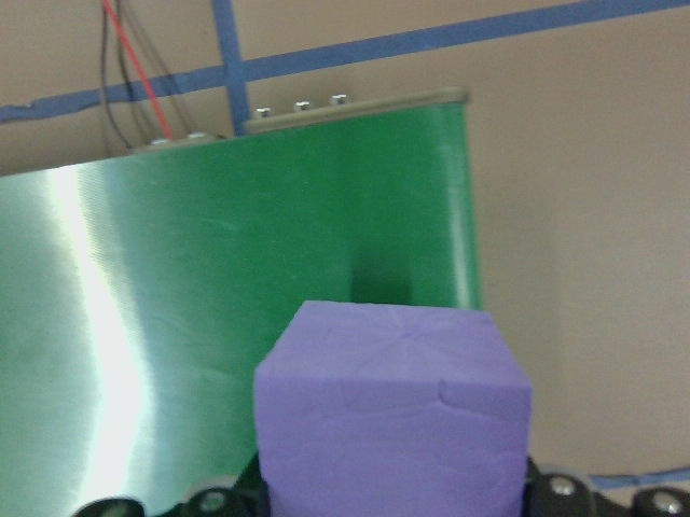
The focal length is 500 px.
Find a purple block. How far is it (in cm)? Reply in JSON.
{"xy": [394, 408], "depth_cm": 11.8}
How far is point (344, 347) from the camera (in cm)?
13.4
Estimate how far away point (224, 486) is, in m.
0.112
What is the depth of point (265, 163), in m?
0.180
